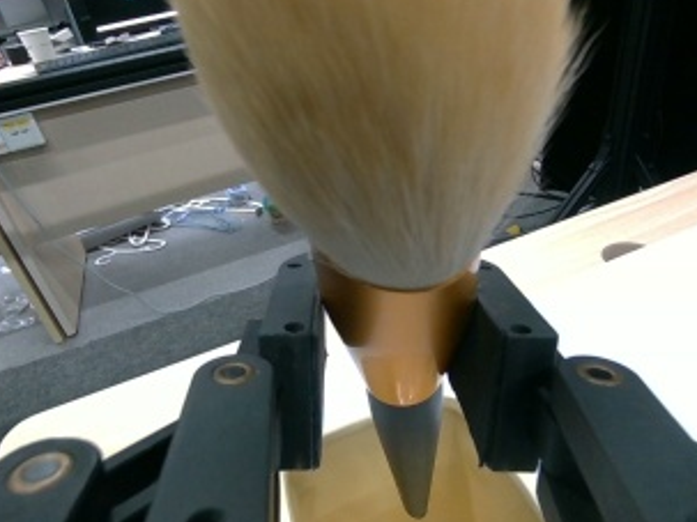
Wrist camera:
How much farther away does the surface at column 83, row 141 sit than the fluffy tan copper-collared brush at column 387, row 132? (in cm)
119

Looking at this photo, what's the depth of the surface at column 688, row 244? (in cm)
43

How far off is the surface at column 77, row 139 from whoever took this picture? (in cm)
124

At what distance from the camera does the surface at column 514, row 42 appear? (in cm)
5

